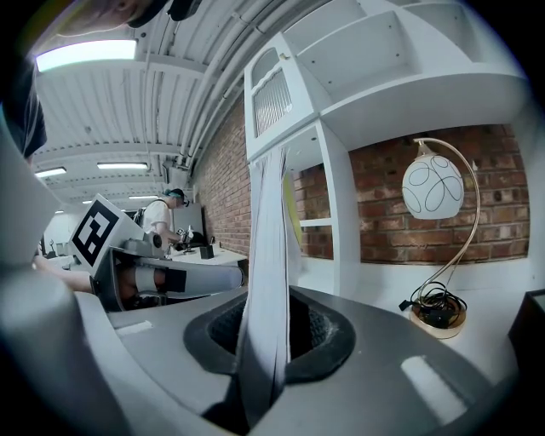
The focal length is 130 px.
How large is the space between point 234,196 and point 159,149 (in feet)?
8.258

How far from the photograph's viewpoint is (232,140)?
1.261 m

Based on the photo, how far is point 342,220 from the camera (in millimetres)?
274

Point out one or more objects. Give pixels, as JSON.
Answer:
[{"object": "page block", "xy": [266, 256]}, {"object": "white globe", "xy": [434, 188]}]

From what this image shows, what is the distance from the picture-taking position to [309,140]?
0.334 m

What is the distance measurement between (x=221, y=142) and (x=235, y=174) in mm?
708

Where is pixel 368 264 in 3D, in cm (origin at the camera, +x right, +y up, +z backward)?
(35.0, -16.3, -39.6)

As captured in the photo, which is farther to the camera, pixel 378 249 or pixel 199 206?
pixel 199 206

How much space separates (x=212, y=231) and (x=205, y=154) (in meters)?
1.471

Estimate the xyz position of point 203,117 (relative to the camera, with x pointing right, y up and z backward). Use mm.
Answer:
(-948, 1403, -1361)

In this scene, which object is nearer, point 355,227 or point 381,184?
point 355,227

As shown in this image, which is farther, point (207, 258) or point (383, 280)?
point (207, 258)

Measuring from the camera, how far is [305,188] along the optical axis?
0.653 metres

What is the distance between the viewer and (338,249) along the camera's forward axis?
254 mm

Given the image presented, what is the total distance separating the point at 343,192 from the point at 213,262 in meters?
1.031

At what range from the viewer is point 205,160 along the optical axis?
2.120 metres

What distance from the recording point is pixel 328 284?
18.34 inches

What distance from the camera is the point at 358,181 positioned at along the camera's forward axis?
454 mm
